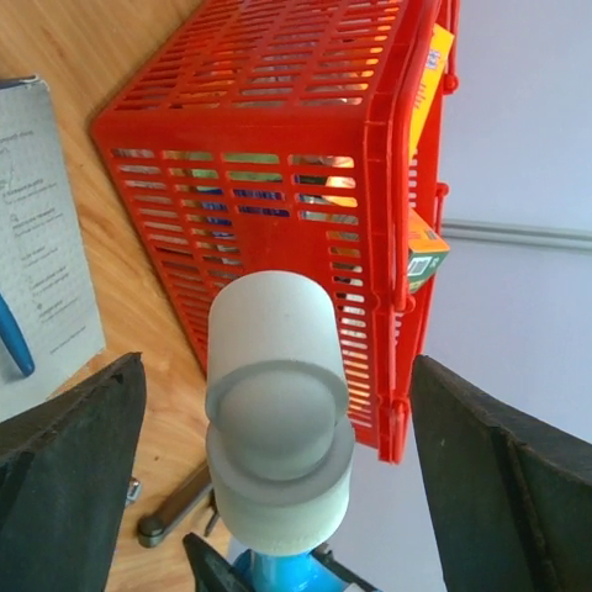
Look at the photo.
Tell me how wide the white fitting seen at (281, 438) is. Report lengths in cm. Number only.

3

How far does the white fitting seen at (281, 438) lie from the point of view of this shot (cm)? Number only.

11

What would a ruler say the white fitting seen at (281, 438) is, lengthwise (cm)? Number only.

7

